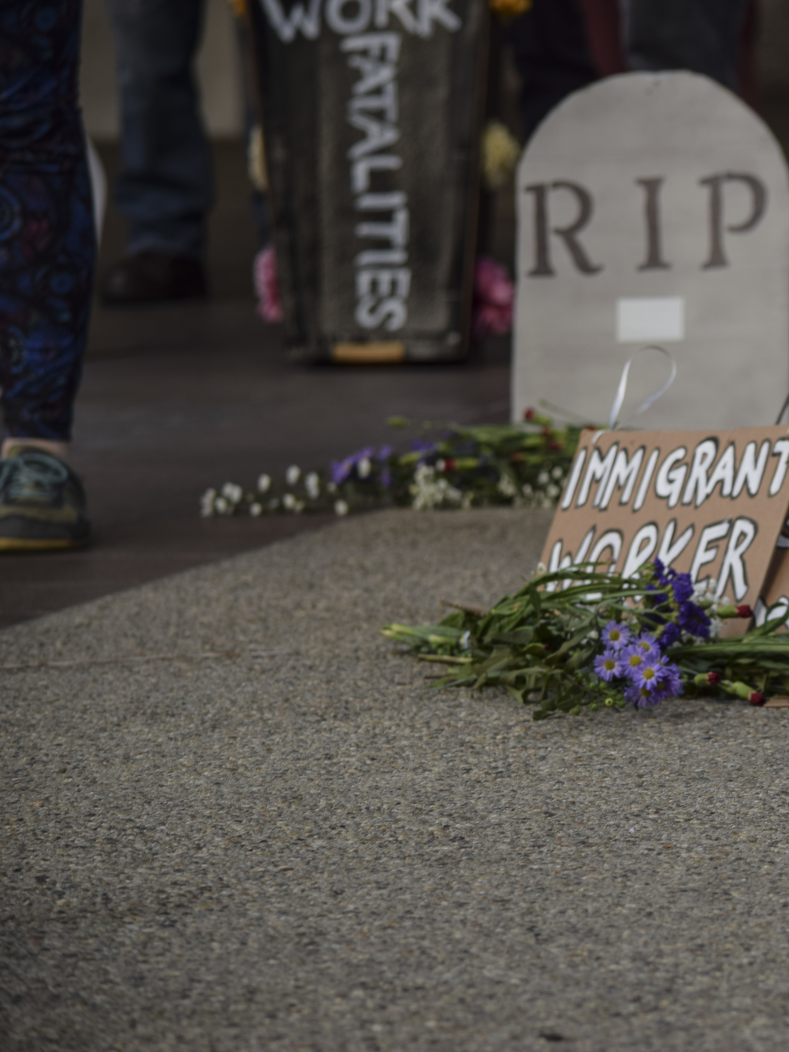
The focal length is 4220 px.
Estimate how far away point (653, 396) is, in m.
6.386
